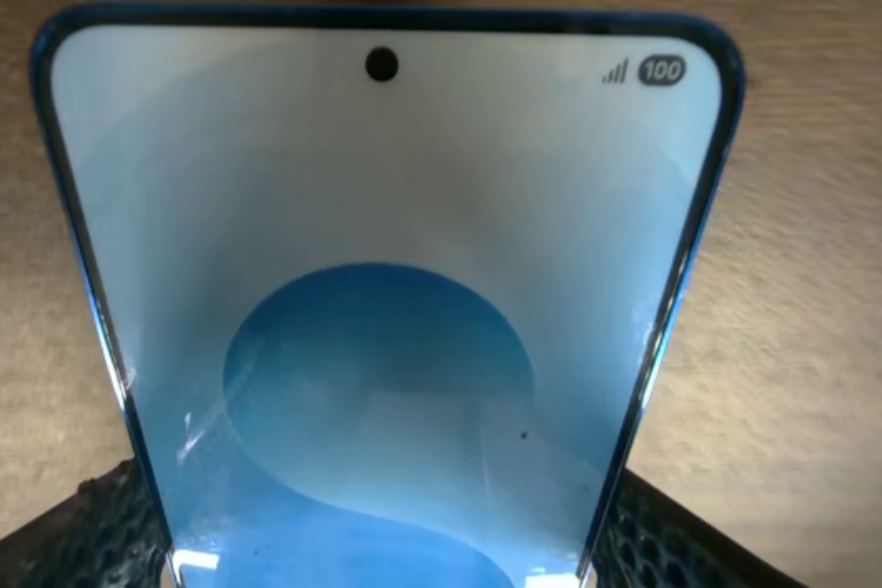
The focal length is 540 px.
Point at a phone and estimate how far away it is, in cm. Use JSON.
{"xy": [386, 192], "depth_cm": 6.2}
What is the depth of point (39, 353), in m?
0.123
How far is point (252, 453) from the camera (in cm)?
7.9
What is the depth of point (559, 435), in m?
0.077
